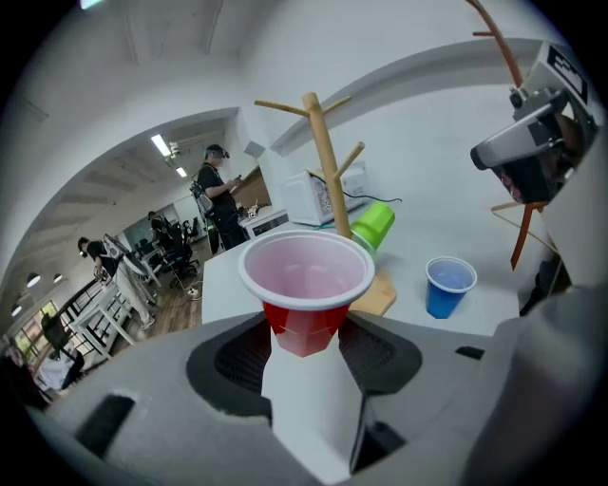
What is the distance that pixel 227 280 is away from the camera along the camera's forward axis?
455 millimetres

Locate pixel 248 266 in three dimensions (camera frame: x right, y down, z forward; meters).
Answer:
(-0.034, 0.016, 0.086)

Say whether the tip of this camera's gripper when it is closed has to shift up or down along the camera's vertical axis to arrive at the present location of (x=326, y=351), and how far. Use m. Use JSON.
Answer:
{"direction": "down", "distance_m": 0.111}

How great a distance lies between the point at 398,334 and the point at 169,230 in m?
3.680

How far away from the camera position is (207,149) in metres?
1.312

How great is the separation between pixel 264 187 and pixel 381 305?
8.817 ft

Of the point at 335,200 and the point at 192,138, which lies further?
the point at 192,138

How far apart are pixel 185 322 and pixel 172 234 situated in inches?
78.89

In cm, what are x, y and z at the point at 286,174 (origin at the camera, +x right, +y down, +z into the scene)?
(-21.0, -83.6, 169.6)

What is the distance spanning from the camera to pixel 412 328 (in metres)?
0.065

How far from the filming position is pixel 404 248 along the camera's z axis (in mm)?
337

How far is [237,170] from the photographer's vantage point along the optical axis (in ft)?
9.993

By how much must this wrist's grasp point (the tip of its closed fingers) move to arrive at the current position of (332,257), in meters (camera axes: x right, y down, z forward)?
(0.015, -0.040, 0.000)

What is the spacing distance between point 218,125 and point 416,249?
425.6 centimetres

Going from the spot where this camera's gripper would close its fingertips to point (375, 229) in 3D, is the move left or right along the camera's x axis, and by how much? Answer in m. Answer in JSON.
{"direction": "right", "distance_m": 0.107}

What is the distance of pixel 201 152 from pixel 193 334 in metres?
5.174

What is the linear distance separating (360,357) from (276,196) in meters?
1.927

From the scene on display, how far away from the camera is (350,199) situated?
70.2 centimetres

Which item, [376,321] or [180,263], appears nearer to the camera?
[376,321]

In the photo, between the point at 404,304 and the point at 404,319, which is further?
the point at 404,304

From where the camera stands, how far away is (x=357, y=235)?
0.213 m

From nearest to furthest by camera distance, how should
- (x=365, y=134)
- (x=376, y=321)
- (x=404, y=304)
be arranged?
1. (x=376, y=321)
2. (x=404, y=304)
3. (x=365, y=134)

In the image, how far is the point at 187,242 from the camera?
2.803 meters

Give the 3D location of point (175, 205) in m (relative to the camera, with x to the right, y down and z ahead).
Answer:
(-4.633, -1.280, 4.104)

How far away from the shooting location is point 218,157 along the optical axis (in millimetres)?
1368

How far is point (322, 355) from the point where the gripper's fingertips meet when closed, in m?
0.135

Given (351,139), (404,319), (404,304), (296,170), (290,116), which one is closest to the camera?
(404,319)
